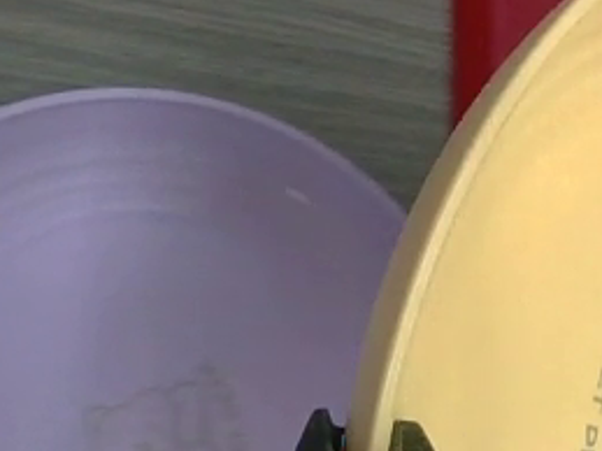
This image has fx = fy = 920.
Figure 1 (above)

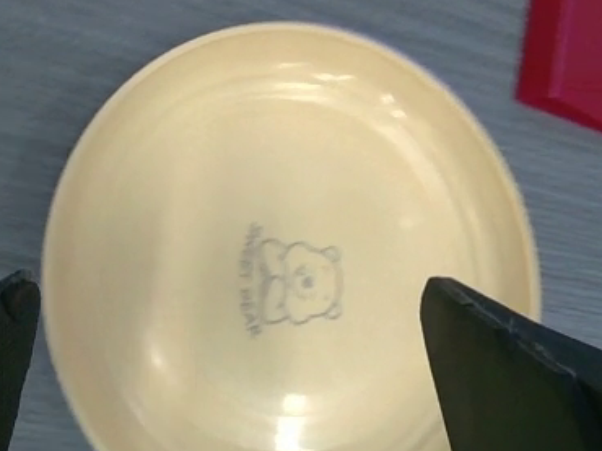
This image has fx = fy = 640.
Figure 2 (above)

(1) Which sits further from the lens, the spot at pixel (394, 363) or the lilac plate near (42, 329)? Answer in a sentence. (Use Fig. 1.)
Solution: It would be the lilac plate near (42, 329).
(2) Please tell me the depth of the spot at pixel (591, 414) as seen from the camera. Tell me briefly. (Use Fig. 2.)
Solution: Roughly 8.5 centimetres.
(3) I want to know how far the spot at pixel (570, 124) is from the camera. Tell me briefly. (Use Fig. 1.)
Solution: Somewhere near 16.4 centimetres.
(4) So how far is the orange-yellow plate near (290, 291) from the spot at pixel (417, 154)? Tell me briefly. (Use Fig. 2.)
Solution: Best guess: 8.2 centimetres.
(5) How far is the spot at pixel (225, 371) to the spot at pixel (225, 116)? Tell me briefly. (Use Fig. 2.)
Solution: Just about 10.1 centimetres.
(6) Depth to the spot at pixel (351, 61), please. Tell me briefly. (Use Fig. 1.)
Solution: 32.5 centimetres from the camera.
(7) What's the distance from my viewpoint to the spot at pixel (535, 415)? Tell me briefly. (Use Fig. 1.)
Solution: Somewhere near 16.6 centimetres.
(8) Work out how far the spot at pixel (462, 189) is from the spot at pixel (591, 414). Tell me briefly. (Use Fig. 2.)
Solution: Straight line: 20.5 centimetres.
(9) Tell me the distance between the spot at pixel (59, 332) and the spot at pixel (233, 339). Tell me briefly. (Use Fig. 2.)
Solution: Just about 6.8 centimetres.
